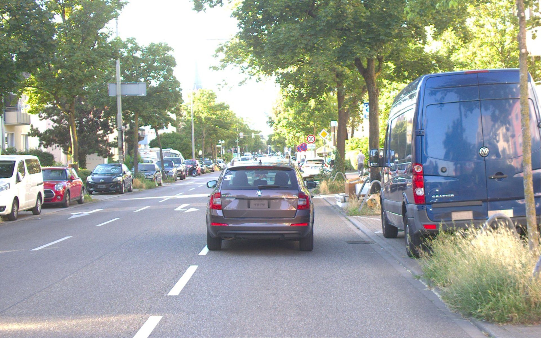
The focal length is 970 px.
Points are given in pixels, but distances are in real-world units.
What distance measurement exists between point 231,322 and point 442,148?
17.4 ft

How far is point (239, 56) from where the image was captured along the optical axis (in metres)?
39.0

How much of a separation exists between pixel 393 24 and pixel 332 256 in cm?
1085

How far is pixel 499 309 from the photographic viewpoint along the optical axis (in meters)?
8.71

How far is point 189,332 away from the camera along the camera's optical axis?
334 inches

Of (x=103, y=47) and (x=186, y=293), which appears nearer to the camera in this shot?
(x=186, y=293)

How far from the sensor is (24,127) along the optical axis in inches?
2767

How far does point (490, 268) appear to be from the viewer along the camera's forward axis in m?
9.18

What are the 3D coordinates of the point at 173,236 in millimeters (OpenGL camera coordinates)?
(-1852, -1359, -18722)

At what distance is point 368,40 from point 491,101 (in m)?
12.0

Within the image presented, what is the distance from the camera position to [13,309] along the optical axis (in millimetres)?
9707

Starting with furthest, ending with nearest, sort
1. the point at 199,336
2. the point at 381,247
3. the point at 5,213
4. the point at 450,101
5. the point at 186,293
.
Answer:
the point at 5,213 > the point at 381,247 > the point at 450,101 > the point at 186,293 > the point at 199,336

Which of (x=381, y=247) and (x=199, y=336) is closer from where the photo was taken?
(x=199, y=336)

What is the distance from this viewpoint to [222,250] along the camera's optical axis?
15.2m

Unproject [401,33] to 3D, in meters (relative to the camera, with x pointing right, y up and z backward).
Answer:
(3.30, 3.27, -24.03)

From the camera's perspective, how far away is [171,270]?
42.9 feet

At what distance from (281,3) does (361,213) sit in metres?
5.82

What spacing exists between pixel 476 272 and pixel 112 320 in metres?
3.54

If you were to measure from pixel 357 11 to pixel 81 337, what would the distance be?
16.3 meters

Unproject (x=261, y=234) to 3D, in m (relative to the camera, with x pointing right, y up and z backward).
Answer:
(-0.11, -1.02, -14.38)

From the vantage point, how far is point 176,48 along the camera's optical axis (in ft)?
182

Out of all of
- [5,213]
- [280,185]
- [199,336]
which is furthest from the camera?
[5,213]

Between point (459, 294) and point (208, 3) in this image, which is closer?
point (459, 294)
